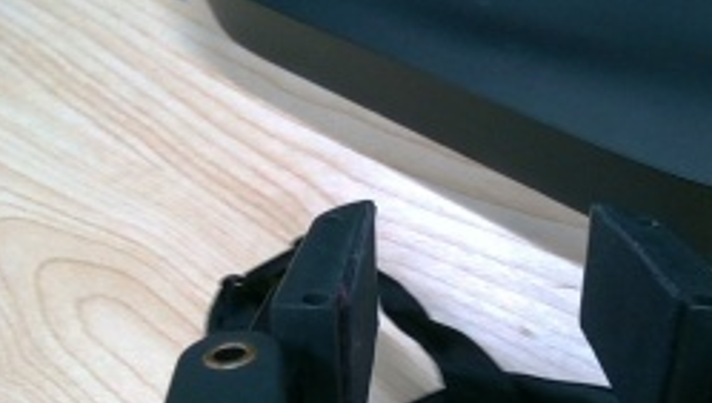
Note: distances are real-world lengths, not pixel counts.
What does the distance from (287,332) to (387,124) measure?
12.7 centimetres

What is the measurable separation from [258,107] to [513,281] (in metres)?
0.106

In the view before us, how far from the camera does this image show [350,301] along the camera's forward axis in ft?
0.255

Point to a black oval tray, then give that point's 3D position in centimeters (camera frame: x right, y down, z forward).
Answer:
(467, 124), at (3.0, -2.0, 16.4)

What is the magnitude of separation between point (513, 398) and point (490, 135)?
0.070 metres

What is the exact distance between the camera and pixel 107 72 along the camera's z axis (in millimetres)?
243

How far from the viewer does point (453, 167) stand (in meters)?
0.178

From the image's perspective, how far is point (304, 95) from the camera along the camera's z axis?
8.29 inches

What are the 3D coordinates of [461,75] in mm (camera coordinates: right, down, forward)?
(34, -40, 197)

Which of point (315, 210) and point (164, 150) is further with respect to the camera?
point (164, 150)

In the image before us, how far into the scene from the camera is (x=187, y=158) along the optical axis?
20.6 centimetres

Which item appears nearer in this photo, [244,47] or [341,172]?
[341,172]

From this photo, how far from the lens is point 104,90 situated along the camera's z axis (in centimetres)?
23.7

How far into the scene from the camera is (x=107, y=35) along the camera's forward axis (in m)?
0.258

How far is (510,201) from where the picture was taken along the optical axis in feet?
0.547

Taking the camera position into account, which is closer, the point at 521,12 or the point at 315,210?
the point at 315,210

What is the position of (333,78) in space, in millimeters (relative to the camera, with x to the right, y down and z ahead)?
(-6, -38, 198)

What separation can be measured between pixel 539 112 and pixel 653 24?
5.2 cm
